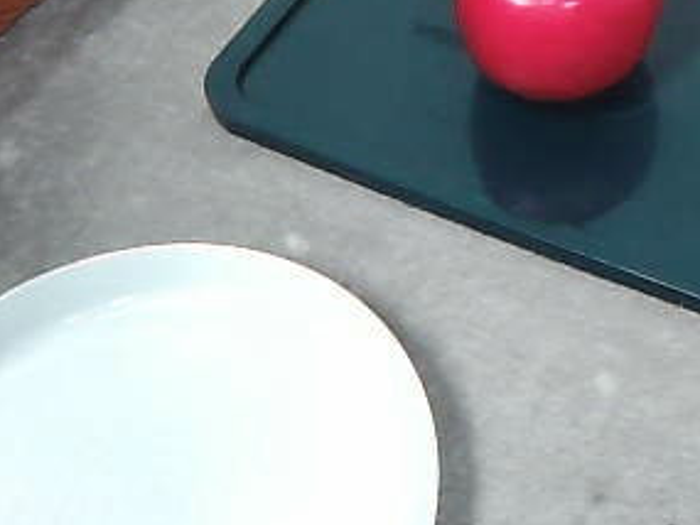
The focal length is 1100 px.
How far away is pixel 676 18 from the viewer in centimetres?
44.2

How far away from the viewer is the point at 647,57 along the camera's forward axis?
1.418ft

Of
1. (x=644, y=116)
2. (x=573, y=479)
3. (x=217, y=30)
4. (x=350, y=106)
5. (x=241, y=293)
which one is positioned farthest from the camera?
(x=217, y=30)

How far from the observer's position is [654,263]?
0.374 meters

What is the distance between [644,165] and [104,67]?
0.226m

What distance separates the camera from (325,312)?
374mm

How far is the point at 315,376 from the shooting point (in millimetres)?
367

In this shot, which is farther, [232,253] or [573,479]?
[232,253]

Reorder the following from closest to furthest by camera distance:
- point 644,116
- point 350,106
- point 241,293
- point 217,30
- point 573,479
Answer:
point 573,479 → point 241,293 → point 644,116 → point 350,106 → point 217,30

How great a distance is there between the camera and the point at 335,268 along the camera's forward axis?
0.403 meters

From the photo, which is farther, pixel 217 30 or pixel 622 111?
pixel 217 30

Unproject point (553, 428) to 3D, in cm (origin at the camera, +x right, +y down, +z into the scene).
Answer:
(6.5, 5.4, 35.0)

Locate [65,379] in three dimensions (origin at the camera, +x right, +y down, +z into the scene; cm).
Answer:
(-9.3, 3.9, 38.6)

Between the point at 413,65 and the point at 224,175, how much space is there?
8.7cm

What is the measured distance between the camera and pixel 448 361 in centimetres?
37.2

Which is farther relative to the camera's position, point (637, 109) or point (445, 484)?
point (637, 109)

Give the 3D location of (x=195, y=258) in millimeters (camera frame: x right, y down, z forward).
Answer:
(-52, -1, 393)

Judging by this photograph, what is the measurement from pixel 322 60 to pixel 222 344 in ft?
0.451

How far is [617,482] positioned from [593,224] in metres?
0.099

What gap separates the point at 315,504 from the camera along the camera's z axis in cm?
34.3

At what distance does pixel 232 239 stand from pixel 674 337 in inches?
6.49

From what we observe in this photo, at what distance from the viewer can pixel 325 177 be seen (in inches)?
16.90

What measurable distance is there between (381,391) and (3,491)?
121 millimetres
